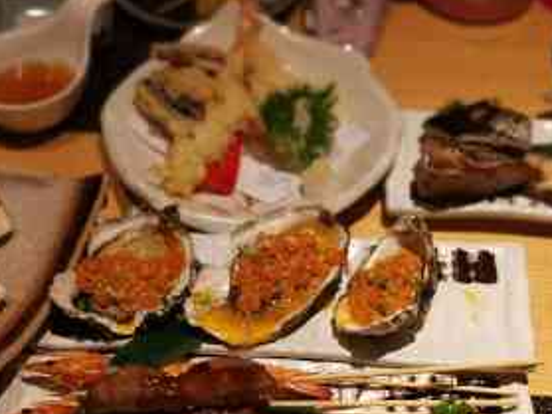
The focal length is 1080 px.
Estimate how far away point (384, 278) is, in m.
0.62
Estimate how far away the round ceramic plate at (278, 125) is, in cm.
73.5
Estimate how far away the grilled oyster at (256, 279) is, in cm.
65.1
